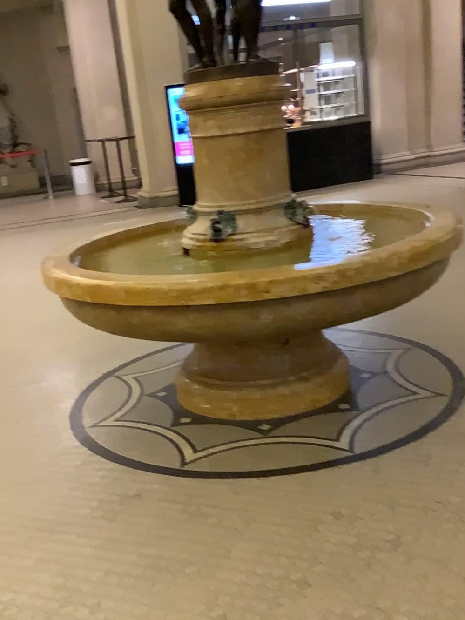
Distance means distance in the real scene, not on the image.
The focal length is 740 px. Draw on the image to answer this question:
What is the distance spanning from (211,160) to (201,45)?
52 centimetres

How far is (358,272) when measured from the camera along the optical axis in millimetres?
2765

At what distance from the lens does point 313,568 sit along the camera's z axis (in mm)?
2257

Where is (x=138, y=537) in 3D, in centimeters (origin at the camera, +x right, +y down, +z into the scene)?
(-32, 78, 253)

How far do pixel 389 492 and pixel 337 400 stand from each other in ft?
2.60

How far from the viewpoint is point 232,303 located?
2.68 m

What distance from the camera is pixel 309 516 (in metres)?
2.55

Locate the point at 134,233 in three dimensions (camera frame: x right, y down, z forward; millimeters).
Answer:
(-558, -435, 4227)

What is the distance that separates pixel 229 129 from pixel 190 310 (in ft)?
3.18

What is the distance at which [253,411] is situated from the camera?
330 cm

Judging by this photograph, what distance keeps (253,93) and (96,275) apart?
3.43 ft

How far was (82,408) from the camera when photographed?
371 cm

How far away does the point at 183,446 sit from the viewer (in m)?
3.17

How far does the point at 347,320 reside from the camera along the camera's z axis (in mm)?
2872

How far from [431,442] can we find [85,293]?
1.50 meters

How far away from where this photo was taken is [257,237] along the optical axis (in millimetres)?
3345

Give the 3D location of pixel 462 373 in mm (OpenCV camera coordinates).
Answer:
(1129, 310, 3639)
